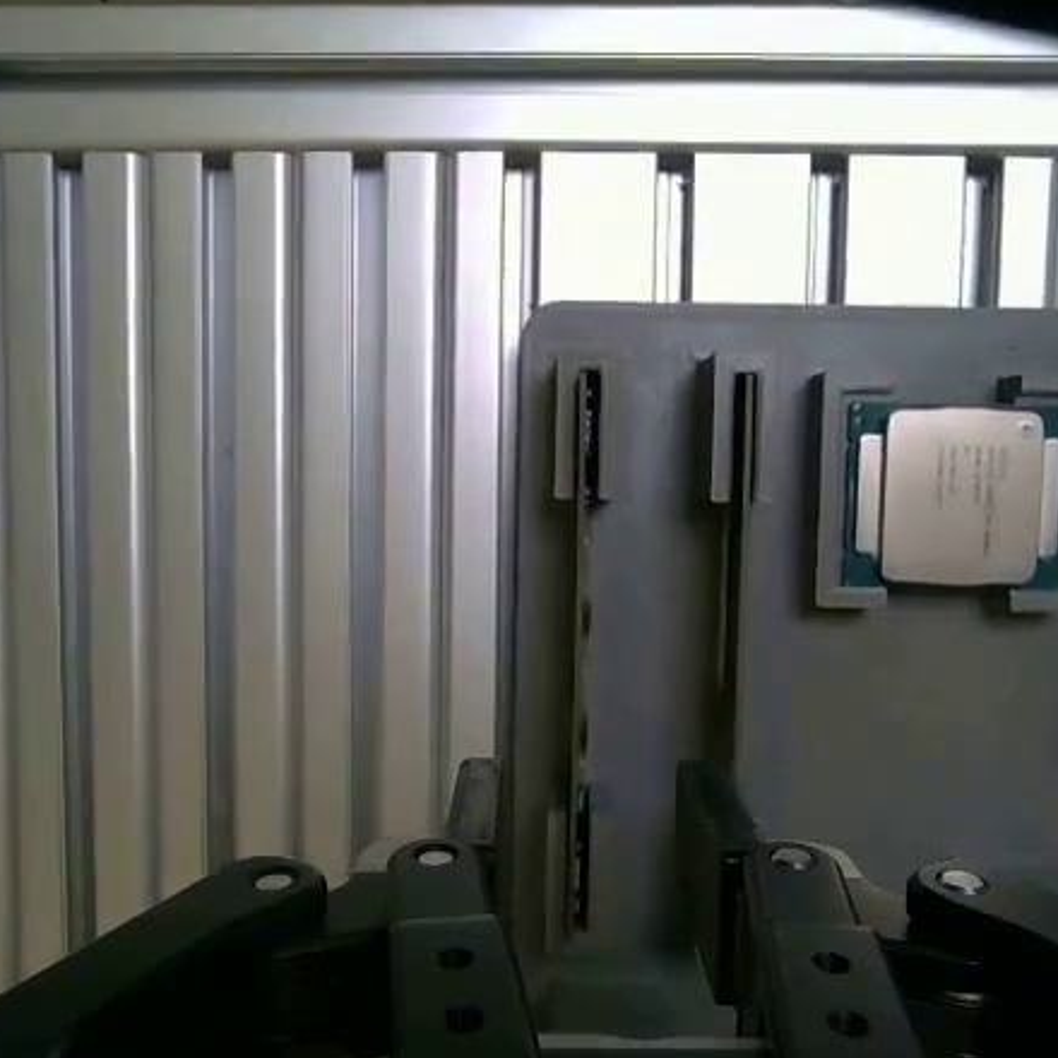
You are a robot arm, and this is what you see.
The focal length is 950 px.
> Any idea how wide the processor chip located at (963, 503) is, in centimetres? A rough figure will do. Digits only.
4
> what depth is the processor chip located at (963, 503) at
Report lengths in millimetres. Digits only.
226
